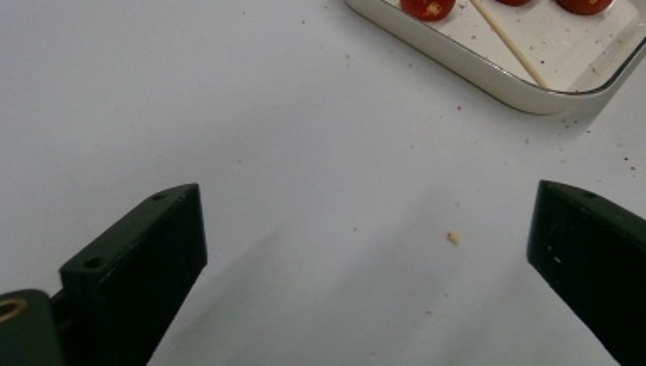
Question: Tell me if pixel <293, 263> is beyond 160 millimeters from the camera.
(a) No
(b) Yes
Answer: (a) No

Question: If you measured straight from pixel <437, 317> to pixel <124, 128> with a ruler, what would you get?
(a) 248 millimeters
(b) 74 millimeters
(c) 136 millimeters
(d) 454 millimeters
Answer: (c) 136 millimeters

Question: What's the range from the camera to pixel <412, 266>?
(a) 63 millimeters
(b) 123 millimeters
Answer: (b) 123 millimeters

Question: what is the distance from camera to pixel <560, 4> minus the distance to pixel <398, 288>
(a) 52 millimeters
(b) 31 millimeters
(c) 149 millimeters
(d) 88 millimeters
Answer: (d) 88 millimeters

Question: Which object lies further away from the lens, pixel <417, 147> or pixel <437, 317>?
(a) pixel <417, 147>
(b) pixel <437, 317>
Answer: (a) pixel <417, 147>

